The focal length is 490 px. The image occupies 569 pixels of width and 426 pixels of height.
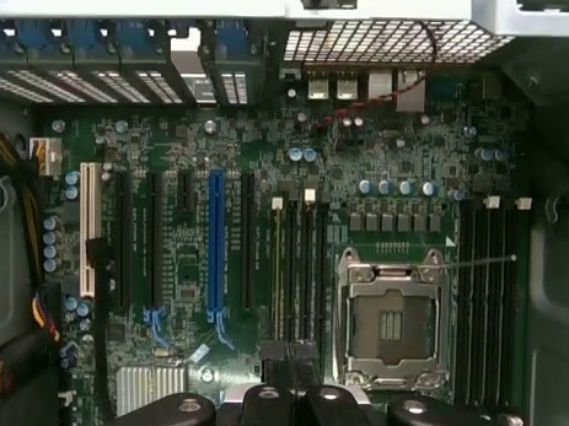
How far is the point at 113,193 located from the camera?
1.028 feet

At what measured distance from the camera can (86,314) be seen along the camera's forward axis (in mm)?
309

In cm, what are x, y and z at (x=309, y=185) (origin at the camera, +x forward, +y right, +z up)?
(31.3, 1.5, 1.7)

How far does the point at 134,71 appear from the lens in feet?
0.73

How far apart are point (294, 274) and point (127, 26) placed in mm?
189

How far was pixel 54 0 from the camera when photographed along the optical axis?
162 millimetres

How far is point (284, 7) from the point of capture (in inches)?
6.59

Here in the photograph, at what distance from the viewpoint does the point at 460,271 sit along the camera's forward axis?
1.075 ft

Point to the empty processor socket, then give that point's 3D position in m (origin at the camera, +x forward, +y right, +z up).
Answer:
(390, 328), at (0.326, 0.069, -0.076)

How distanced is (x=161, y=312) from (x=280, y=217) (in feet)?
0.32

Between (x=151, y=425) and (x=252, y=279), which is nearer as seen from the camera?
(x=151, y=425)

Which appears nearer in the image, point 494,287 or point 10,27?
point 10,27

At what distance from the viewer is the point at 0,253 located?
0.27m

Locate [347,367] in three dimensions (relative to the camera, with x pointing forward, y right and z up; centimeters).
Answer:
(32.3, 4.1, -10.2)

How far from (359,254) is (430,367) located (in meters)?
0.09

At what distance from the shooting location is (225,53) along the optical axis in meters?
0.21

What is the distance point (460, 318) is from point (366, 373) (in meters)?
0.07

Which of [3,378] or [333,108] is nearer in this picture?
[3,378]
